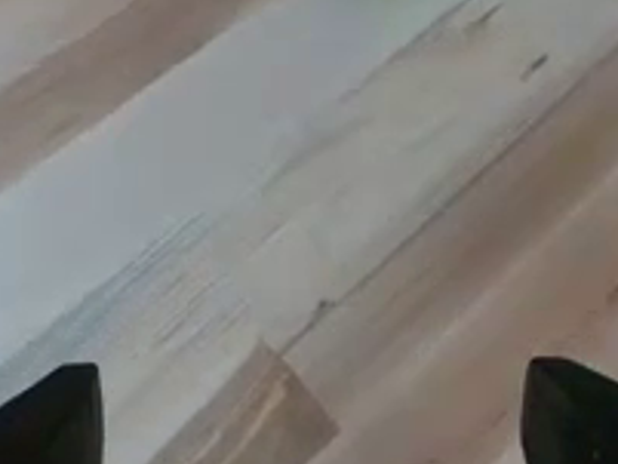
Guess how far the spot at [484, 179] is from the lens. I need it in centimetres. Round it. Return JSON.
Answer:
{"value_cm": 37}
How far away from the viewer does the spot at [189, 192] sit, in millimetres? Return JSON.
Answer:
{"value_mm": 333}
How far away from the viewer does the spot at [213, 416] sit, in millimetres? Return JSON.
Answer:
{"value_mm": 319}
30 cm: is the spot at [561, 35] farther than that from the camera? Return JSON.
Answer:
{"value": true}
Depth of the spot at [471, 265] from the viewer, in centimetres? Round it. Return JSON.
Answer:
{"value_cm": 36}
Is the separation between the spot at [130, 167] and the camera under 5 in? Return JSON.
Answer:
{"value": false}
